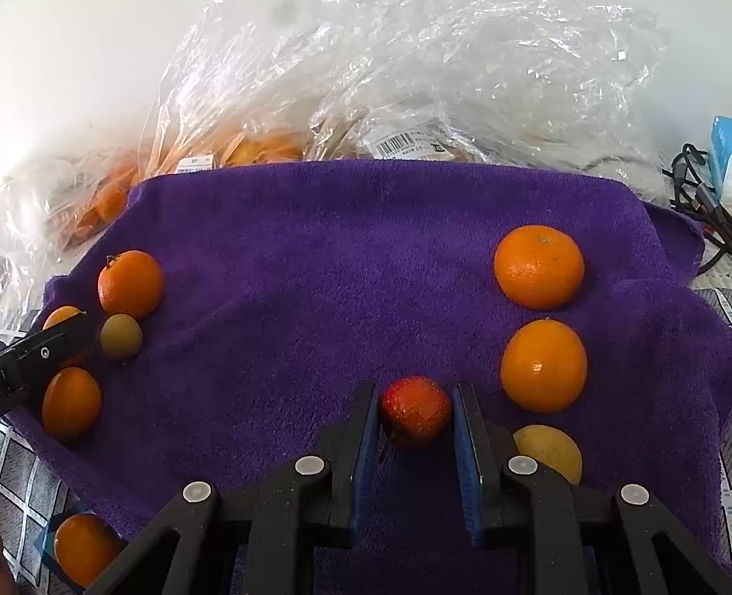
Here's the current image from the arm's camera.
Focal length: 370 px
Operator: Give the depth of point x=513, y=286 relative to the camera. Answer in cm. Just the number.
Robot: 14.7
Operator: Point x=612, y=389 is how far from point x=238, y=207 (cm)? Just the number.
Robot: 23.3
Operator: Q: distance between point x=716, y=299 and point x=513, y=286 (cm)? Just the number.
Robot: 12.2
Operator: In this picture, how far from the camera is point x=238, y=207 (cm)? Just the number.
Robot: 23.2
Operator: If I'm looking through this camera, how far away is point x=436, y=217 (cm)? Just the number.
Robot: 19.7
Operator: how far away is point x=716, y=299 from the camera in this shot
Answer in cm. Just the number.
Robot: 13.0
